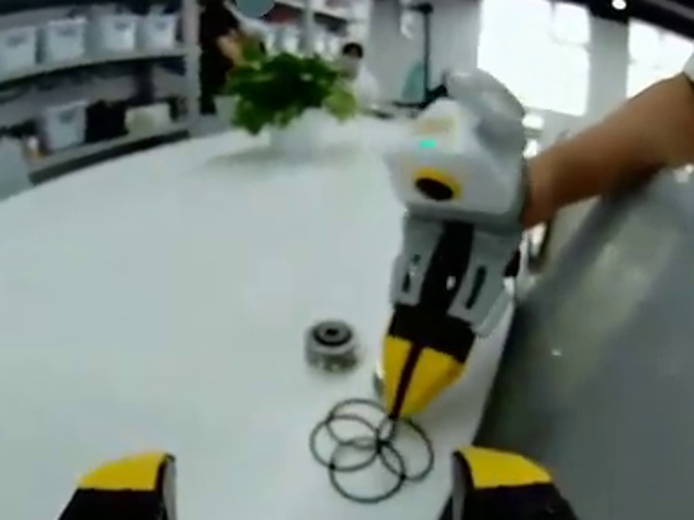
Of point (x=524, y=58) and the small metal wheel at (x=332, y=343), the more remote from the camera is point (x=524, y=58).
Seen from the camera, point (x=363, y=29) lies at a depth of 13.4 feet.
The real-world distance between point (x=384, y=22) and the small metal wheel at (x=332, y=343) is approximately 17.7 feet.
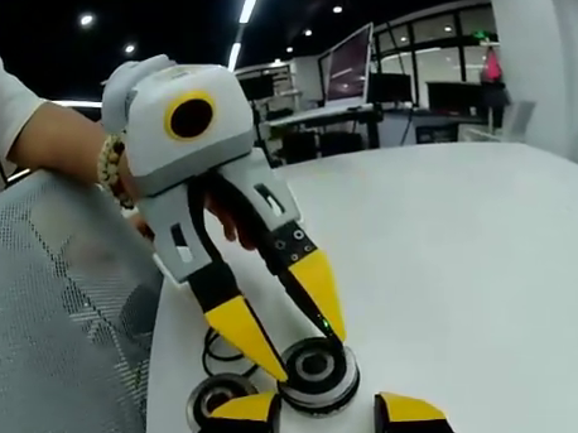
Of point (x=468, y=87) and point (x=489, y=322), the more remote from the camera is point (x=468, y=87).
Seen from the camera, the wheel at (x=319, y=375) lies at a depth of 0.4 feet.
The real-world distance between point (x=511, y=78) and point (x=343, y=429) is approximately 8.2 feet.
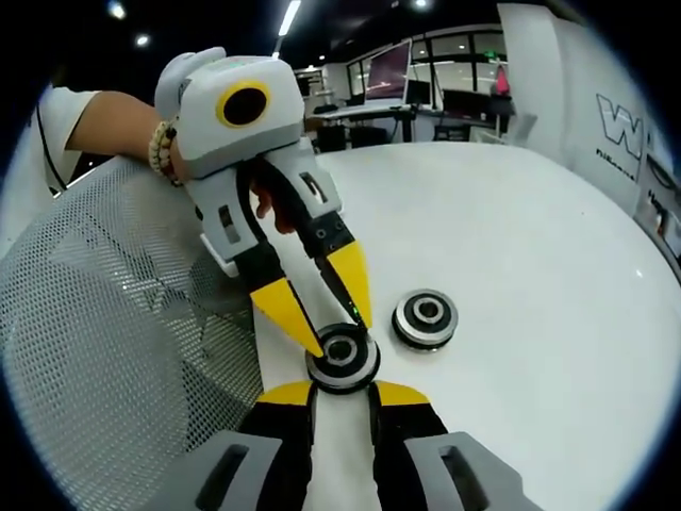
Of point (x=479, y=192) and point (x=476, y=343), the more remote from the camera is point (x=479, y=192).
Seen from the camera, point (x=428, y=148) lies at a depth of 1.7 feet.
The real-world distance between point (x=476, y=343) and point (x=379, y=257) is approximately 0.4 feet.
